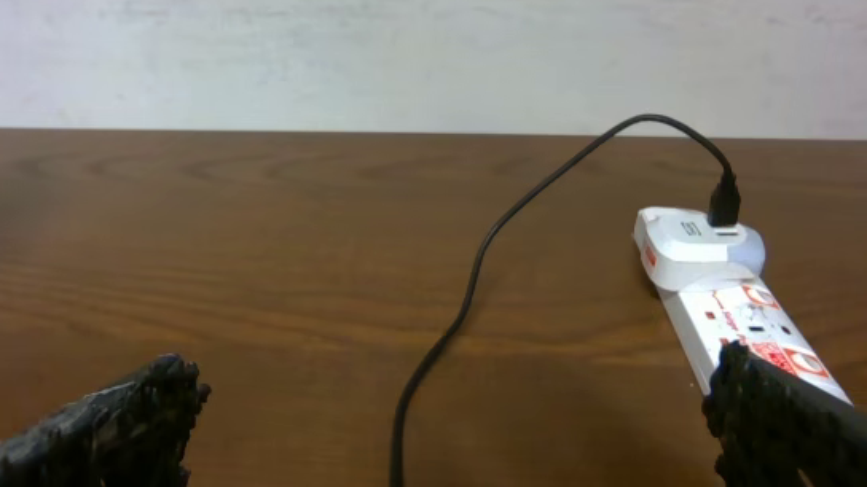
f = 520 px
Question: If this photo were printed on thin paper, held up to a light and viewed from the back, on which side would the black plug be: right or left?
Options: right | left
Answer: left

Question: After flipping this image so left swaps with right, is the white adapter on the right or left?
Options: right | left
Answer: left

